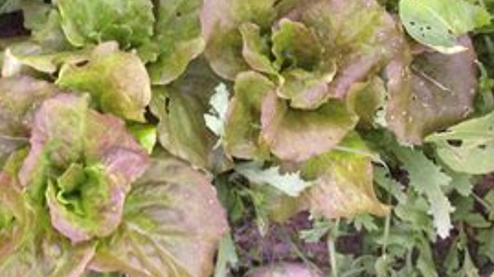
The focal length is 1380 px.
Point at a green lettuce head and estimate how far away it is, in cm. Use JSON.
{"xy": [300, 63], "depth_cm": 104.6}
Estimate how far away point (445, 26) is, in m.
0.990
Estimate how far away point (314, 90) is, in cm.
99.6
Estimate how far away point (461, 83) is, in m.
1.041
